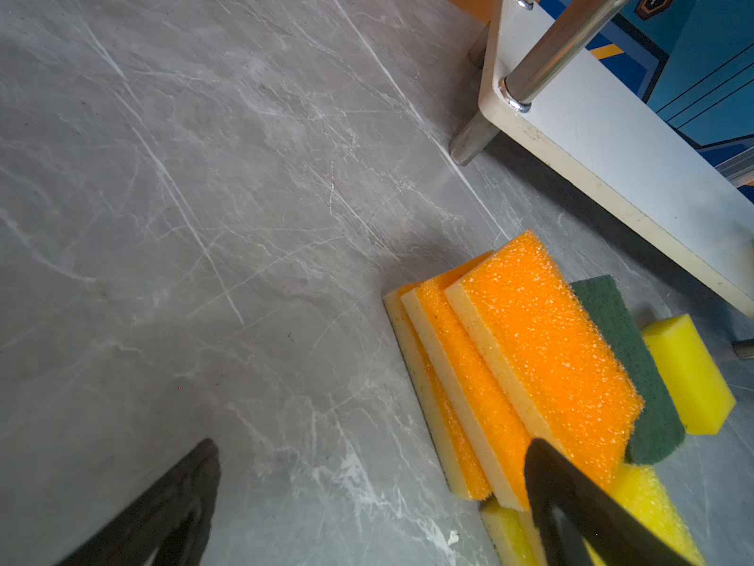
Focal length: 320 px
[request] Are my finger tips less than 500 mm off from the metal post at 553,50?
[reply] Yes
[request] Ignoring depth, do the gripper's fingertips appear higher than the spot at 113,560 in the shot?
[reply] Yes
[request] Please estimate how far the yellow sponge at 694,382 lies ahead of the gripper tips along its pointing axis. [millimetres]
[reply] About 146 mm
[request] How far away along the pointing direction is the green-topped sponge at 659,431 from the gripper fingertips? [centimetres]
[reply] About 7.6 cm
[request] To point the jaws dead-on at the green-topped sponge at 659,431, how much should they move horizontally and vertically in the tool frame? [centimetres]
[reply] Right 18.4 cm, down 8.4 cm
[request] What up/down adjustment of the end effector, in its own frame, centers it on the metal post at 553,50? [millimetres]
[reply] Up 119 mm
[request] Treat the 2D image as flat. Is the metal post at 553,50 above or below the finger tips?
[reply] Above
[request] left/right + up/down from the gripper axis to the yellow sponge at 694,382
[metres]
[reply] Right 0.285 m, down 0.114 m
